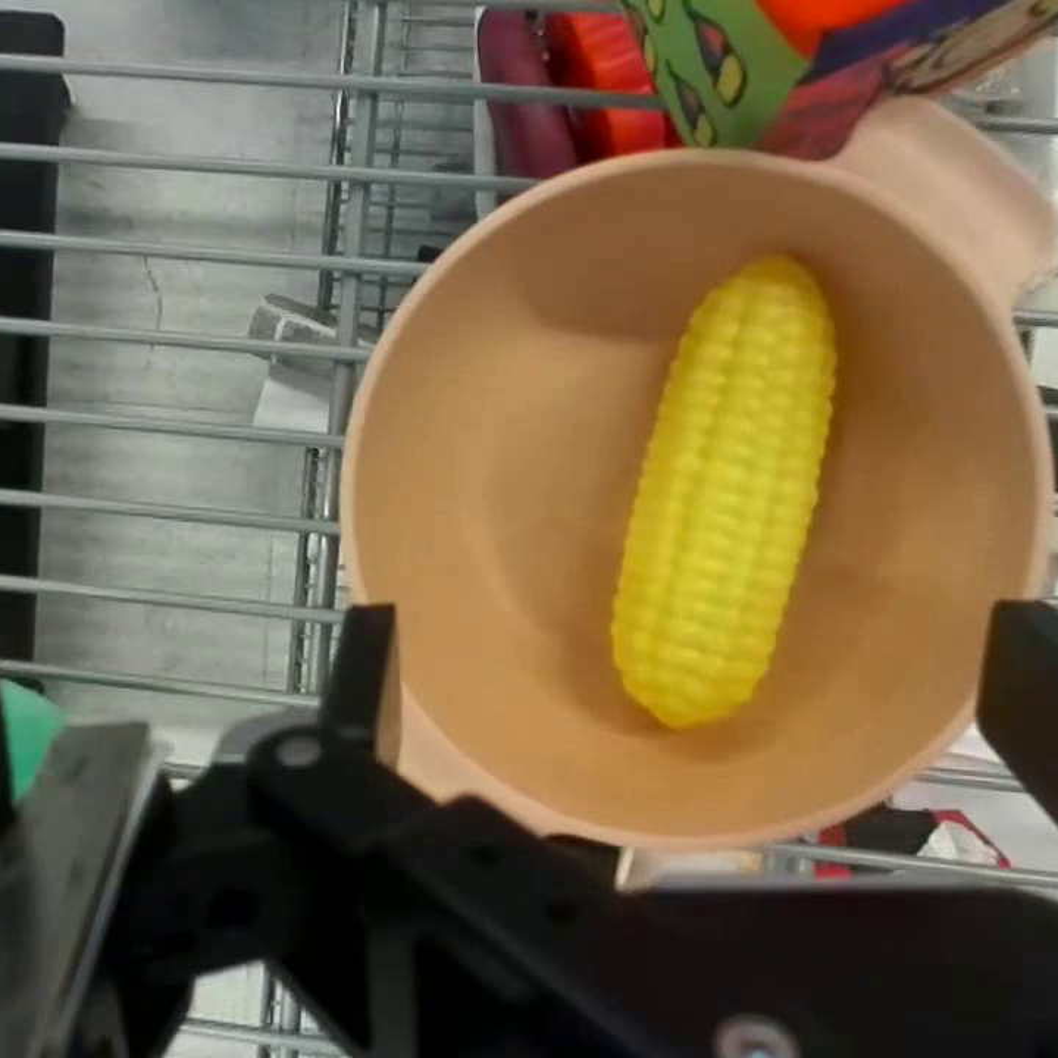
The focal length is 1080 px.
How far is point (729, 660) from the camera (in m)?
0.21
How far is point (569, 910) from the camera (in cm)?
8.3
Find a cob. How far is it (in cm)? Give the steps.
Position in the image: (736, 443)
Edge pixels: (669, 726), (786, 257)
Span in the image = sqrt((786 - 669)^2 + (726 - 257)^2) = 483 px
True span ≈ 9.3 cm
Depth = focal length * true span / span in the image = 1080 * 9.3 / 483 = 20.8 cm
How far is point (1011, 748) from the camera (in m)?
0.15
